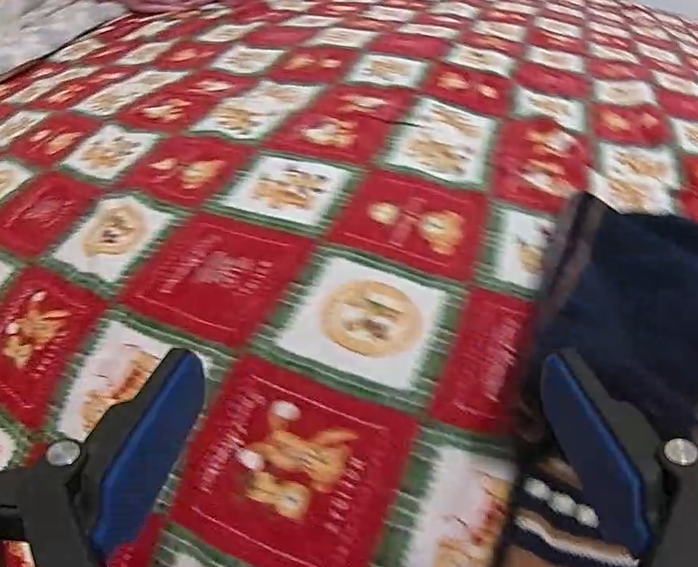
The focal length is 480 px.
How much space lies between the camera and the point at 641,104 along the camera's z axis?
0.465 m

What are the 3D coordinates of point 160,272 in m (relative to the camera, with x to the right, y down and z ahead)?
(-0.119, -0.005, 0.287)

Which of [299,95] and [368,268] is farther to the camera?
[299,95]

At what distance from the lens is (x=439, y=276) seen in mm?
286

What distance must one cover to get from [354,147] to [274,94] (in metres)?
0.149

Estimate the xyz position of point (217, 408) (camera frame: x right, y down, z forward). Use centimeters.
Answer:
(-6.4, 6.2, 22.3)

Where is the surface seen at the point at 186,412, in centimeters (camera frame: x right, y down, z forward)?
(-3.9, 3.1, 10.8)

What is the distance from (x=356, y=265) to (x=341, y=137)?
0.160 metres

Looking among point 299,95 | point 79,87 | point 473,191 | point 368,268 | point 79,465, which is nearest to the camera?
point 79,465

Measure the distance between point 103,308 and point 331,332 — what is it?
142 mm

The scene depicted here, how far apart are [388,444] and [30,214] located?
1.097ft

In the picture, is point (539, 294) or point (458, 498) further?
point (539, 294)

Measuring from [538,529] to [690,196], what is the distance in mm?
326

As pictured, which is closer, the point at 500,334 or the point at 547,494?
the point at 547,494

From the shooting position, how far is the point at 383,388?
0.759 feet

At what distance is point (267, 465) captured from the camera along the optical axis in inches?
8.05

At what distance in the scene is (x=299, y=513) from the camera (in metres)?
0.190

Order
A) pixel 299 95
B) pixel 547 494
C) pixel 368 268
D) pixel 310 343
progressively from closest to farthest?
pixel 547 494 < pixel 310 343 < pixel 368 268 < pixel 299 95

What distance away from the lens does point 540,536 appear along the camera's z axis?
166 mm

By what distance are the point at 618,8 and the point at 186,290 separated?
1216mm

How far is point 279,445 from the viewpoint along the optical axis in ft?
0.691

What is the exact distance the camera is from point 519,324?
0.259 m

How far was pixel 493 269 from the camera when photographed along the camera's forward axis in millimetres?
291
